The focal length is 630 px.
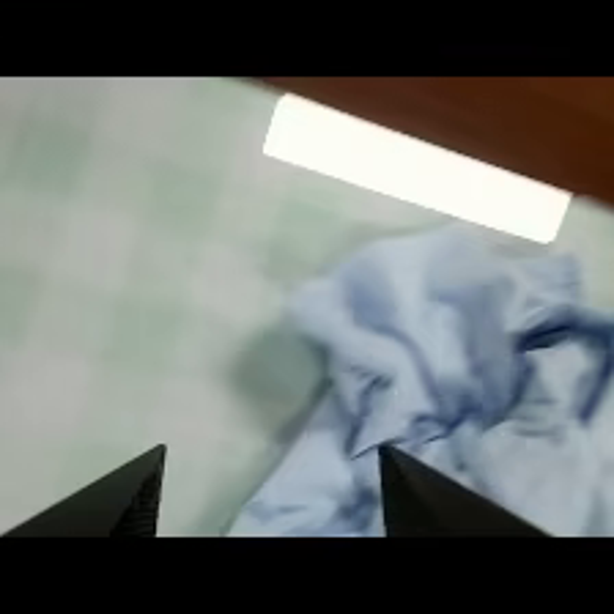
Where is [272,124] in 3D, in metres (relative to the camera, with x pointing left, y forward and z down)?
(-0.004, 0.399, -0.138)

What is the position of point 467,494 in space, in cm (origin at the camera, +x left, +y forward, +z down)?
(-4.9, 15.5, 3.8)

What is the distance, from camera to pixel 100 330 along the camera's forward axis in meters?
0.343

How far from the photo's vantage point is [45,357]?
0.332m

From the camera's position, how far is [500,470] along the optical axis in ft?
1.190

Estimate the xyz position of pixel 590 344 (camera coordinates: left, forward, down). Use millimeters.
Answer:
(-198, 386, 1)

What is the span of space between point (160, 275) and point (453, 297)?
0.174 meters

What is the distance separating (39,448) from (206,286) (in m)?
0.126

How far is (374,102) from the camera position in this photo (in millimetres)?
429

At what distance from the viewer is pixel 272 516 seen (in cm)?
35.0

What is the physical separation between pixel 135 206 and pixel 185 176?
1.40 inches

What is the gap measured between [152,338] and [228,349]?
44 mm

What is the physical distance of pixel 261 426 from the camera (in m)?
0.359

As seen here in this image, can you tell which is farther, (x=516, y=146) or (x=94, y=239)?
(x=516, y=146)

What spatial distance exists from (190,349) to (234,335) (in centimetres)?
2.7

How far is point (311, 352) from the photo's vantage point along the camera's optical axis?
0.376 meters

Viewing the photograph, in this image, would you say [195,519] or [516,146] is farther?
[516,146]

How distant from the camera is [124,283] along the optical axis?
1.152 ft

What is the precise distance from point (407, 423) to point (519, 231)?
173 mm

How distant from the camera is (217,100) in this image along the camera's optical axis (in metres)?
0.389
